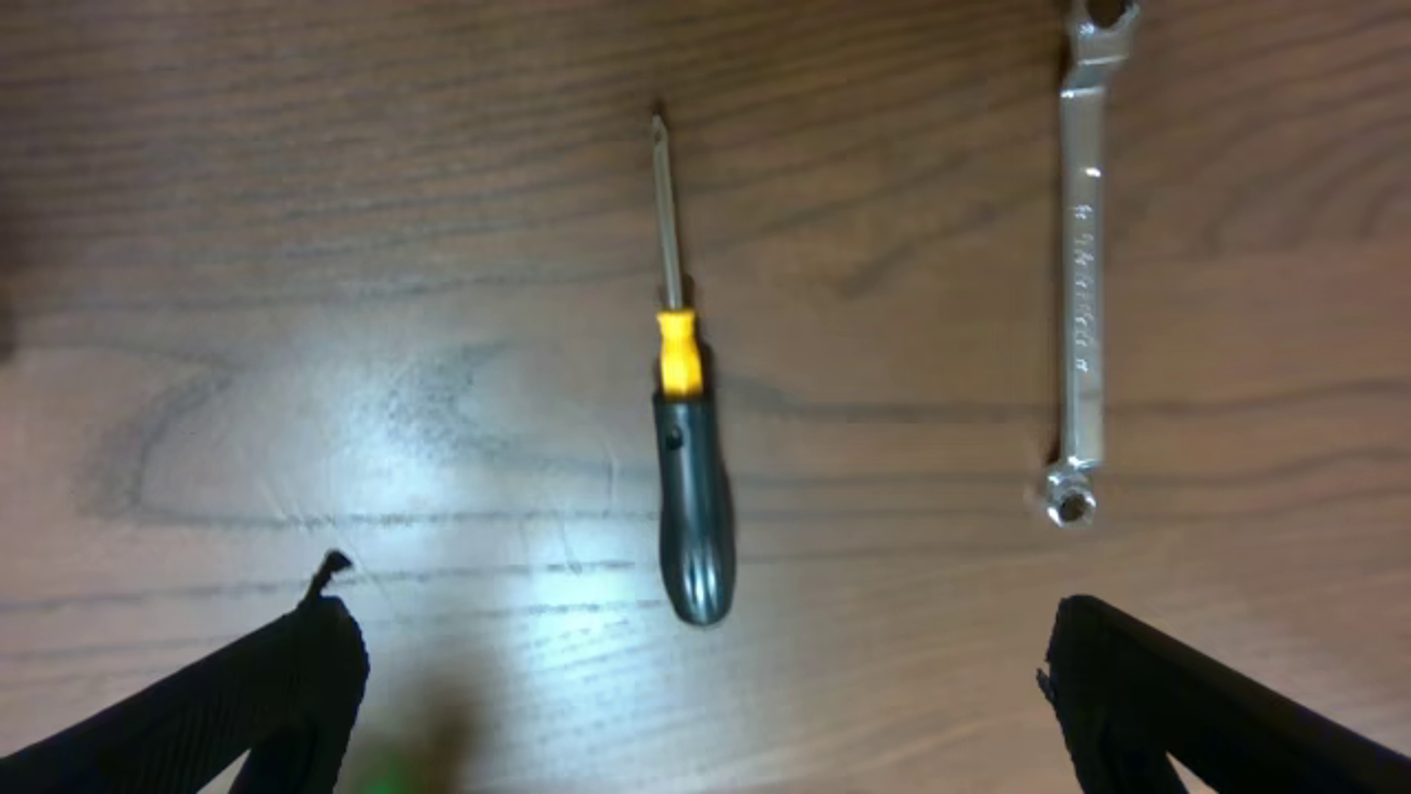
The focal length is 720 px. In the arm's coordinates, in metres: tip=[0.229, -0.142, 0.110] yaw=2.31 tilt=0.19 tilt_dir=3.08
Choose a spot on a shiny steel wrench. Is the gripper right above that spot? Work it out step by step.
Shiny steel wrench: pixel (1099, 43)
Going straight down, the gripper lands at: (645, 396)
Gap right in the picture ≈ 0.117 m
Gap up in the picture ≈ 0.095 m
Picture right, in the arm's axes = (cos(yaw), sin(yaw)) = (cos(2.31), sin(2.31)) = (-0.674, 0.739)
Picture up, in the arm's axes = (-sin(yaw), cos(yaw)) = (-0.739, -0.674)
Move = gap right × picture right + gap up × picture up = 0.117 × (-0.674, 0.739) + 0.095 × (-0.739, -0.674) = (-0.149, 0.022) m
Goal = tip + move = (0.229, -0.142) + (-0.149, 0.022) = (0.080, -0.120) m
Distance to move = √((-0.149)² + 0.022²) = 0.151 m
Lined up (within 0.02 m)? 0.151 ≥ 0.02, so no
